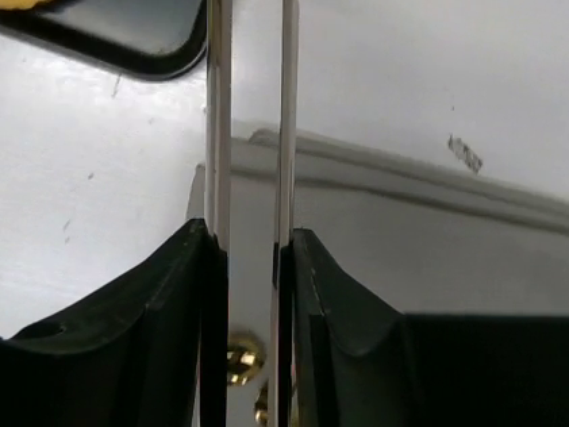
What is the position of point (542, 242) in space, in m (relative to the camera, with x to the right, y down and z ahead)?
(0.178, 0.020, 0.372)

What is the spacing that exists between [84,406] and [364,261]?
32.6 cm

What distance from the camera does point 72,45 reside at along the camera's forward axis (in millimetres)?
319

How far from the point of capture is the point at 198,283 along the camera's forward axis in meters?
0.12

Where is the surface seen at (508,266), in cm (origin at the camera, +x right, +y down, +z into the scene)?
(15.6, 3.7, 37.6)

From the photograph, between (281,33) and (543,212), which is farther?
(543,212)

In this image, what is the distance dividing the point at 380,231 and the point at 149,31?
0.20 metres

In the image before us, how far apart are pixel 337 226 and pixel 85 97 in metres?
0.19

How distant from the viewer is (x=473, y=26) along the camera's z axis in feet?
1.12

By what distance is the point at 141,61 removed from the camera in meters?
0.33

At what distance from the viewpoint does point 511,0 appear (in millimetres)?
339

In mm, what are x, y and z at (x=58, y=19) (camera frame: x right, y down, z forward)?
(-143, -123, 324)

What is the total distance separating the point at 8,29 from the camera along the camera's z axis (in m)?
0.30

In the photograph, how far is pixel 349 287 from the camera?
100mm

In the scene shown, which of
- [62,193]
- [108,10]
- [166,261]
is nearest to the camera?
[166,261]

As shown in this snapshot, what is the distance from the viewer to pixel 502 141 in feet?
1.19

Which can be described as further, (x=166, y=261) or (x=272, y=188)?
(x=272, y=188)

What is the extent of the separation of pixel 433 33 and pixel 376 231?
13.7 centimetres

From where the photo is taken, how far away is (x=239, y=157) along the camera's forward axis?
1.131 feet

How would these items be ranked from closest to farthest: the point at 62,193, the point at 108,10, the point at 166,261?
the point at 166,261
the point at 108,10
the point at 62,193

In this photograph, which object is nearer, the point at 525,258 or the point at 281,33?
the point at 281,33

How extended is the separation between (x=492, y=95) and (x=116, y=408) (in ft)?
1.14

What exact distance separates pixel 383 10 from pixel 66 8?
0.664 feet
